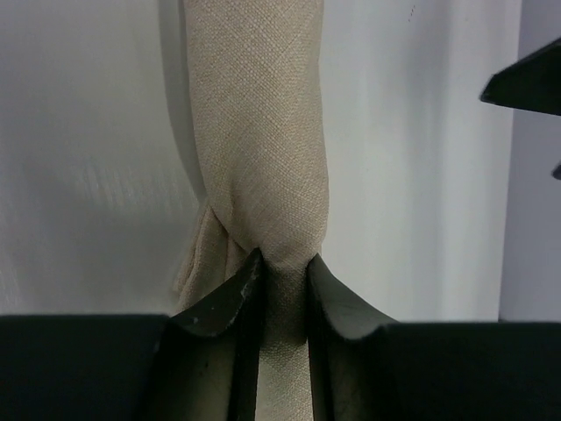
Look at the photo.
Along the approach direction, how far must the gripper still advance to reach the thin tan-beige cloth napkin located at (252, 48)?
a) 3.4 centimetres
b) 6.9 centimetres
Answer: a) 3.4 centimetres
What's the sideways correction so the jaws line up with the thin tan-beige cloth napkin located at (252, 48)?
Answer: Left 0.9 centimetres
